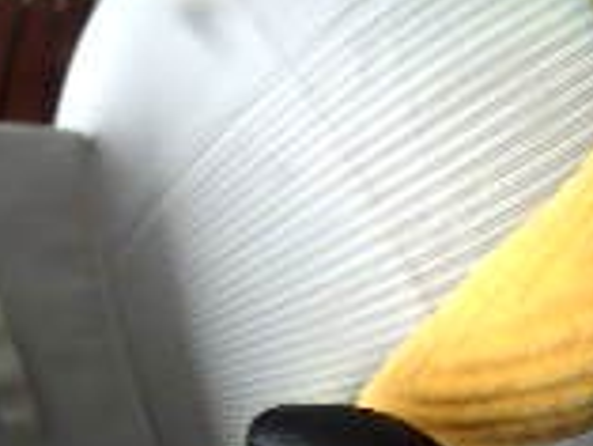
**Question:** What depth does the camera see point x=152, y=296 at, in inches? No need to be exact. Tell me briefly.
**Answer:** Point x=152, y=296 is at a depth of 7 inches.

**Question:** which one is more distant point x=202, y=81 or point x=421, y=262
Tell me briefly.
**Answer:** Ranking point x=202, y=81 and point x=421, y=262 by depth, the farther comes out as point x=202, y=81.

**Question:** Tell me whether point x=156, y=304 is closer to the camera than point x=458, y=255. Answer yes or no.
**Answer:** No

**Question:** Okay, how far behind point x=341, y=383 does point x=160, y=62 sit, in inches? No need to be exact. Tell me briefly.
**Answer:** From the camera, point x=160, y=62 is more distant than point x=341, y=383 by 2 inches.

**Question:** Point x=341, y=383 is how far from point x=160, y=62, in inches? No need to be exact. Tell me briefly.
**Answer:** A string stretched from point x=160, y=62 to point x=341, y=383 would measure 9 inches.

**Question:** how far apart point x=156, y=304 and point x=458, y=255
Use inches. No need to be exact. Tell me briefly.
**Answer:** From point x=156, y=304 to point x=458, y=255 it is 7 inches.

